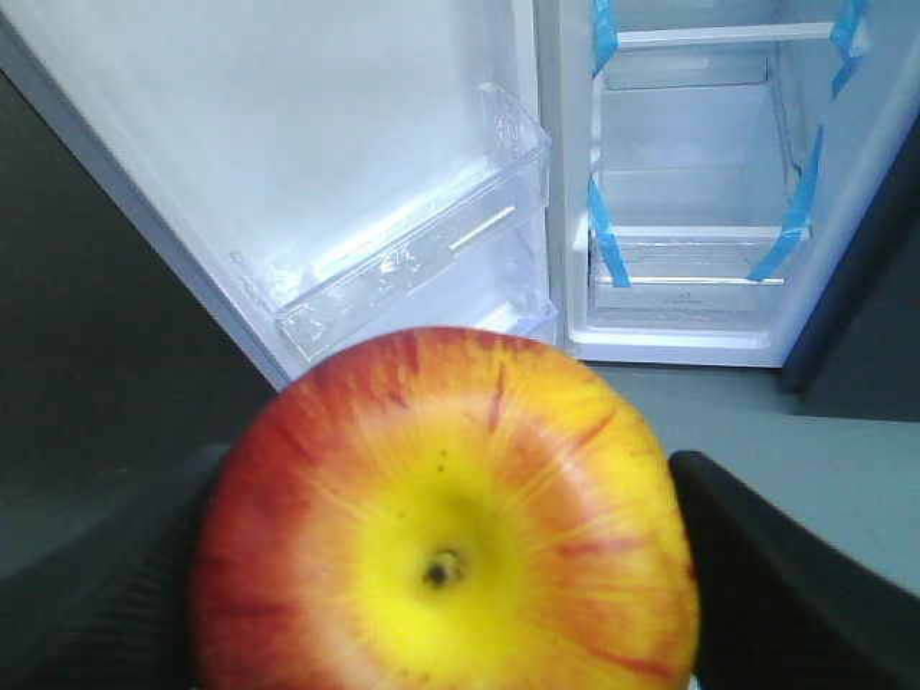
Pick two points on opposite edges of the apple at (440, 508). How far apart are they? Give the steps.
Real size ~ 6.2 cm
Opposite edges: (207, 508), (677, 508)
Size in pixels = 677 - 207 = 470 px
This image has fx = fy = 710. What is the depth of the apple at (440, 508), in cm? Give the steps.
Depth = focal length * real size / size in pixels = 710 * 6.2 / 470 = 9.4 cm
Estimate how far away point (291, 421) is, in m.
0.10
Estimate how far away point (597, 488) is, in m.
0.09
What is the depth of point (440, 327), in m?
0.11
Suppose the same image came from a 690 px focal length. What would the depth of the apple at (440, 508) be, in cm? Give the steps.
Depth = focal length * real size / size in pixels = 690 * 6.2 / 470 = 9.1 cm
